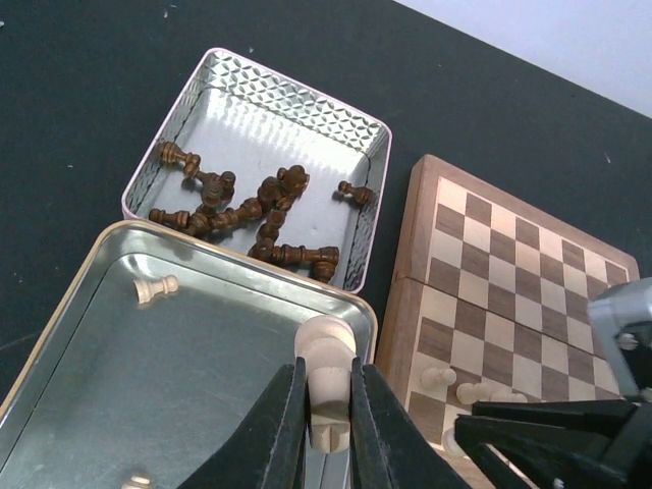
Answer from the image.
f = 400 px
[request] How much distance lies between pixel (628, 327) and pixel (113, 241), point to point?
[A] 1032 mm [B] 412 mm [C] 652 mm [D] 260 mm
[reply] D
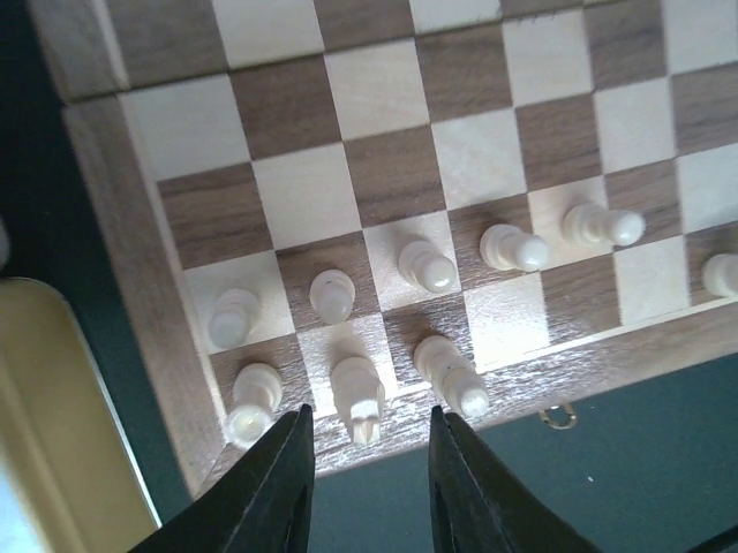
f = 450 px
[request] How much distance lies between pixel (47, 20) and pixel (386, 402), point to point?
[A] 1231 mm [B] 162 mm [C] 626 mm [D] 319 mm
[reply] B
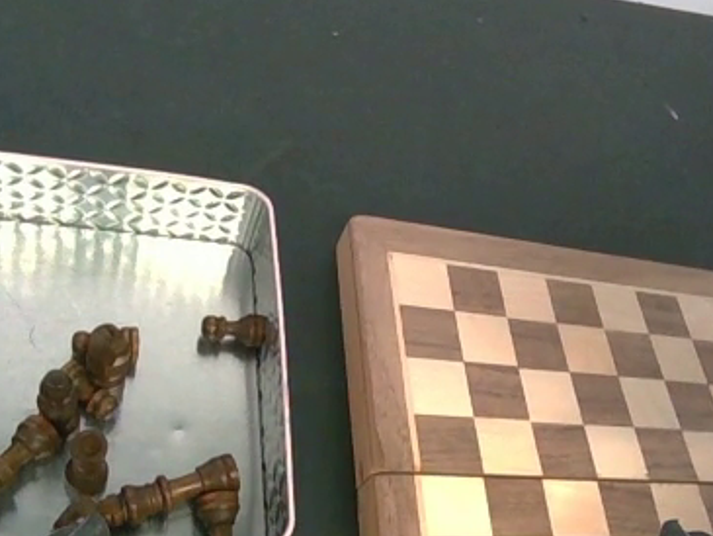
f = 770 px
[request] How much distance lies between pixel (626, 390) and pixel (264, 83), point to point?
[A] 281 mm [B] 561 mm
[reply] A
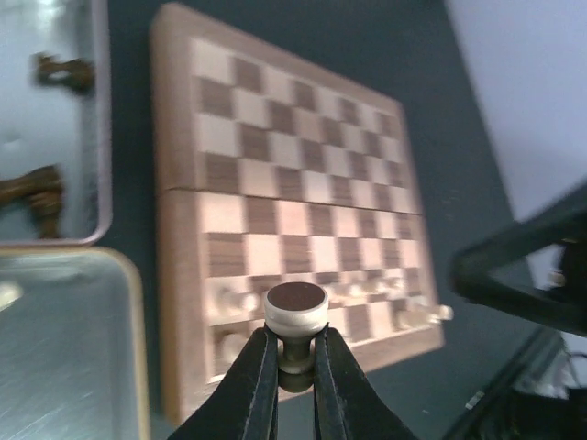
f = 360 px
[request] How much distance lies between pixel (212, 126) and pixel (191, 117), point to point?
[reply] 16 mm.
